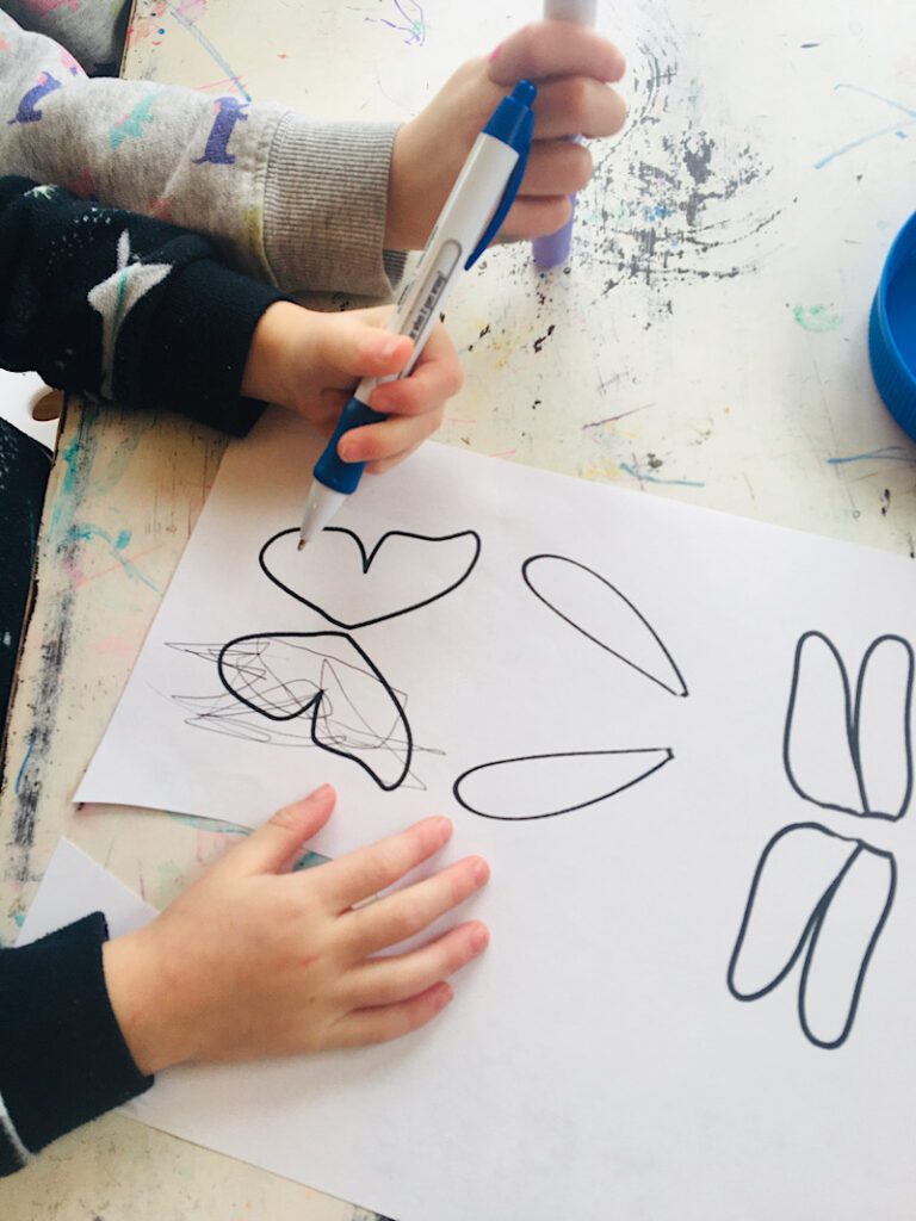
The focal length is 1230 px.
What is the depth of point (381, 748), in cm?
35.1
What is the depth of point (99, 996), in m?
0.328
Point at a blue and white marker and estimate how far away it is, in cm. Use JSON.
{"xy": [435, 278], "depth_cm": 32.5}
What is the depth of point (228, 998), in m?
0.328
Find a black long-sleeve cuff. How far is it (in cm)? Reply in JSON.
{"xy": [195, 342], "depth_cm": 37.4}
